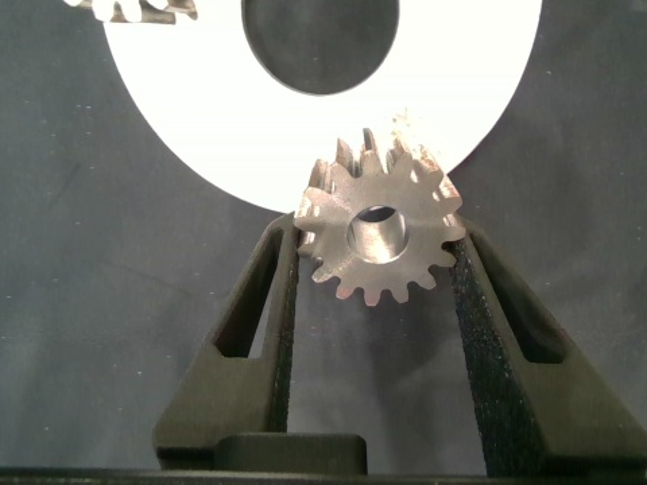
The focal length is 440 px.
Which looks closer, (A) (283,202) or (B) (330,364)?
(A) (283,202)

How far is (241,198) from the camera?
0.565ft

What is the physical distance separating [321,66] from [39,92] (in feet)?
0.331

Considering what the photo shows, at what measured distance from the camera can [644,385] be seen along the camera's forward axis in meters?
0.208

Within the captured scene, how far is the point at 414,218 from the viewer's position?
10.4 cm

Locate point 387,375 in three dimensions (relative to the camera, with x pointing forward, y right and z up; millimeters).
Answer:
(208, 31, -63)

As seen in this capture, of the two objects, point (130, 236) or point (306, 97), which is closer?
point (306, 97)

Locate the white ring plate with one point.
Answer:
(174, 94)

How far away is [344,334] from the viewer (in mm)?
198

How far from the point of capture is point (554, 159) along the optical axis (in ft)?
0.539

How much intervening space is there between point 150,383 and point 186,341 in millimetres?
32

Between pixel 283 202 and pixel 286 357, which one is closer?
pixel 286 357

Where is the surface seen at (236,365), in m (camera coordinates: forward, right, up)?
(0.075, -0.015, -0.021)

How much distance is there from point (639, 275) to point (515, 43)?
4.64 inches

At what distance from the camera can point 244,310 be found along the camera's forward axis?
0.294 ft

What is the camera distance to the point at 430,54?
14.4cm

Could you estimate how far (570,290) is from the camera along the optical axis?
18.8 cm

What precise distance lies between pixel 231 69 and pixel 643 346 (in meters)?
0.217
